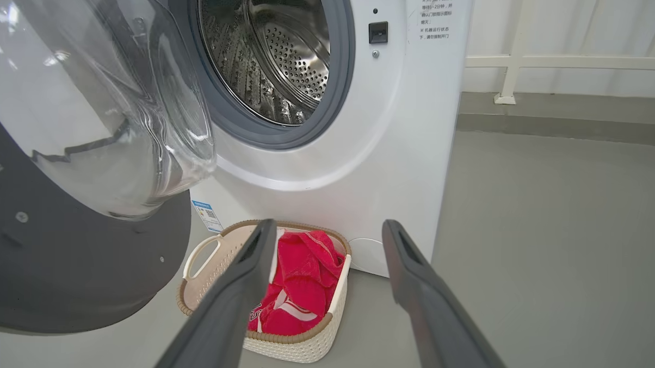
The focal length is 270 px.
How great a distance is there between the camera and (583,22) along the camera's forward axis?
0.943 meters

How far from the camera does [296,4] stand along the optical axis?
2.303 ft

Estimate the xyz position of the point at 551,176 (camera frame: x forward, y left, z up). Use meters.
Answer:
(0.816, -0.683, 0.023)

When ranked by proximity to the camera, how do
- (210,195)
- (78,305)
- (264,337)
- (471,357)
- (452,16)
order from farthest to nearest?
1. (210,195)
2. (264,337)
3. (452,16)
4. (78,305)
5. (471,357)

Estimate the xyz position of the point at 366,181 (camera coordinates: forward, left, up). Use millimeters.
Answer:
(434, -62, 3)

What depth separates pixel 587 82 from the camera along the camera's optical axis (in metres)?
1.085

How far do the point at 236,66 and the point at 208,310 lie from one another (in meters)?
0.780

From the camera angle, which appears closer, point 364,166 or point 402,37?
point 402,37

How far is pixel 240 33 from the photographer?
2.455 ft

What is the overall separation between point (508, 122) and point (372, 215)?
878 millimetres

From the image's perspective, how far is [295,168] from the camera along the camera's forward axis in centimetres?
50.4

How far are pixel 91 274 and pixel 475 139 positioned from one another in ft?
3.874

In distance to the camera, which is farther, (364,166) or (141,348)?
(141,348)

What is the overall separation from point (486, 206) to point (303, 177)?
541 mm

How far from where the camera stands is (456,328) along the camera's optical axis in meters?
0.062

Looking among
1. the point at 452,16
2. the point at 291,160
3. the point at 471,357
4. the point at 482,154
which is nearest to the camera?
the point at 471,357

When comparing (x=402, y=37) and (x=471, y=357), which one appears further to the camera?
(x=402, y=37)

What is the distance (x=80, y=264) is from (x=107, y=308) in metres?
0.047

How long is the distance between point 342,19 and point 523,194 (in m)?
0.726

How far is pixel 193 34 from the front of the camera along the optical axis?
48.4cm

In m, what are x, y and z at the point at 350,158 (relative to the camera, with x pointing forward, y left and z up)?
(0.438, -0.037, 0.040)

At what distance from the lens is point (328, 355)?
0.466 metres

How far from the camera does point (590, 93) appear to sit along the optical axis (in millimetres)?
1099
